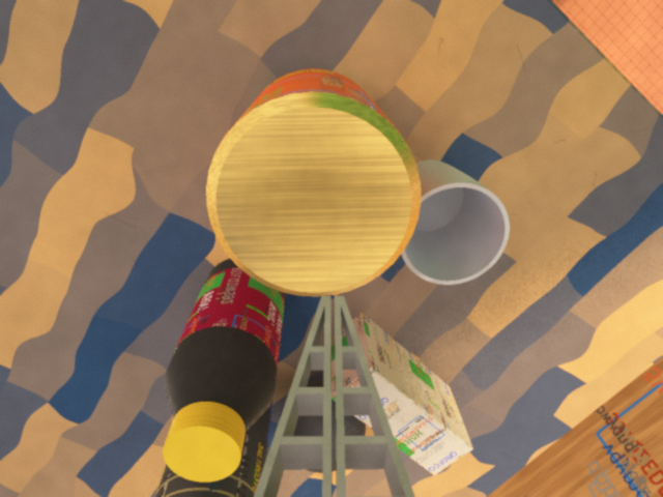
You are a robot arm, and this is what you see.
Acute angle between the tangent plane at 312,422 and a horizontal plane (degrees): 50°
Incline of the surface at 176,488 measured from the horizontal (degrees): 90°
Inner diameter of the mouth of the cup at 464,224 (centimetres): 5 centimeters
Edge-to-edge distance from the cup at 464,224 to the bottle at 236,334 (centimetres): 8 centimeters
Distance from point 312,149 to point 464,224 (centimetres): 14 centimeters
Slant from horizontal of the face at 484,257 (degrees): 88°
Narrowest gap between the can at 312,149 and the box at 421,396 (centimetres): 8 centimeters
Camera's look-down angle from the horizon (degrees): 65°
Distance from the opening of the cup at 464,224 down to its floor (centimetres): 5 centimeters
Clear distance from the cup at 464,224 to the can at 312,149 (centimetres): 1 centimeter
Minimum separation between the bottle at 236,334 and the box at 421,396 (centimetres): 4 centimeters
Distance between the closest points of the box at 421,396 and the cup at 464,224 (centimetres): 6 centimeters
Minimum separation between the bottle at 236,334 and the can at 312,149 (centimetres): 4 centimeters
